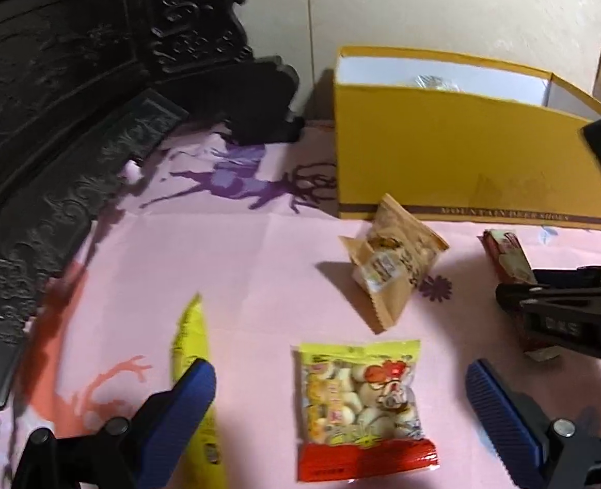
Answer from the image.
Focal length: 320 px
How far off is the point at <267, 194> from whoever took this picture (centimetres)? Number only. 31.6
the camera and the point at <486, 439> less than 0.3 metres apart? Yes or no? yes
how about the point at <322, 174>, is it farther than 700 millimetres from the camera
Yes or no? no
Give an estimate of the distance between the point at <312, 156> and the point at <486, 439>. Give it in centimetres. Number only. 33.2
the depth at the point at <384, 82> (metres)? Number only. 0.382
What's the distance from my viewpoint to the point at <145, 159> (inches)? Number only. 12.2
